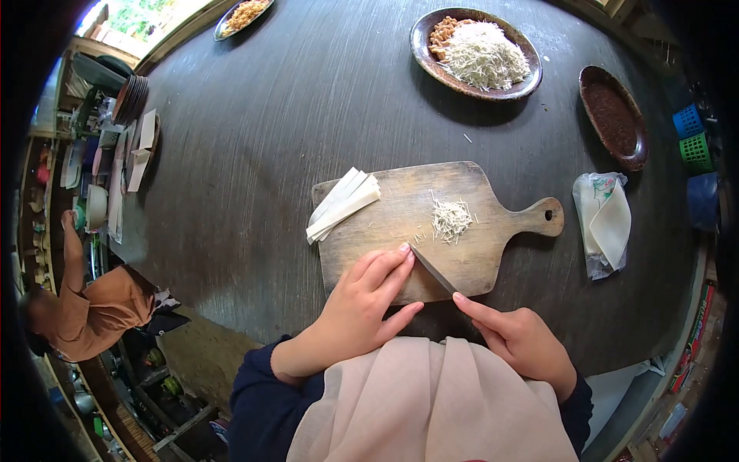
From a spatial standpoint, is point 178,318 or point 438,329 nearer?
point 438,329

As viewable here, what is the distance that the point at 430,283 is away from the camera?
27.1 centimetres

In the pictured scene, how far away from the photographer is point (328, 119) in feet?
0.96

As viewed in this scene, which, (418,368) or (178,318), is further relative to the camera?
(178,318)

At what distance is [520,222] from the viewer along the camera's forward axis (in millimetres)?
243

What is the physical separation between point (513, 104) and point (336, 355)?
0.38 metres

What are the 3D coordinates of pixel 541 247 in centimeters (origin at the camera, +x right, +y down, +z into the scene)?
(22.3, 1.0, 25.4)

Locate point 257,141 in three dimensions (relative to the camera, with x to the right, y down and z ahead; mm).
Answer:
(-179, -153, 312)

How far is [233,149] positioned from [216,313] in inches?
11.56

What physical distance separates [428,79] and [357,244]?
245mm

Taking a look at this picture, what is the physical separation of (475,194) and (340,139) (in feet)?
0.61

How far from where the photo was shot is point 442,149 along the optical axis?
0.881ft

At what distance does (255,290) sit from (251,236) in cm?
8.4

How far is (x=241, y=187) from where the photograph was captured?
1.056ft

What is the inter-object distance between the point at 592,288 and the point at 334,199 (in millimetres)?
404

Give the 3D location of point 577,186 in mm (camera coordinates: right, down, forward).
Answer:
(281, -73, 226)

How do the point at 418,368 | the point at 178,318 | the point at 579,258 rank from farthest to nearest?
the point at 178,318 → the point at 579,258 → the point at 418,368

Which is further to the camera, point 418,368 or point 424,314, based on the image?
point 424,314

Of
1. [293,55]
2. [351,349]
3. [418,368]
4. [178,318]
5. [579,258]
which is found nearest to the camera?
[418,368]

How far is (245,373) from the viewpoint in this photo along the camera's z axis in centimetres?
27.5

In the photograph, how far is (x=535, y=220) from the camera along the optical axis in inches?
9.43

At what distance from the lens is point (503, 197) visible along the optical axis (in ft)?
0.85

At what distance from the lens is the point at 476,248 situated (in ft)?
0.84
